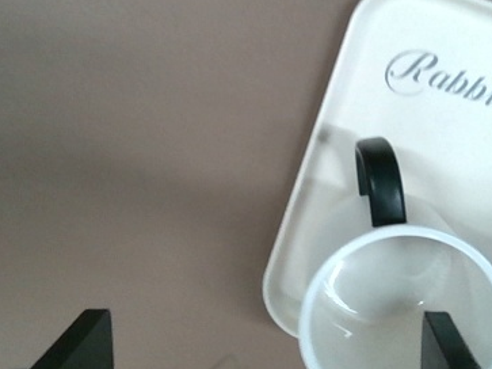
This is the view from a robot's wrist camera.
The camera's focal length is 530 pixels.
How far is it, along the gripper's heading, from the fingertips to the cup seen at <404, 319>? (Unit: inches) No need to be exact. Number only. 6
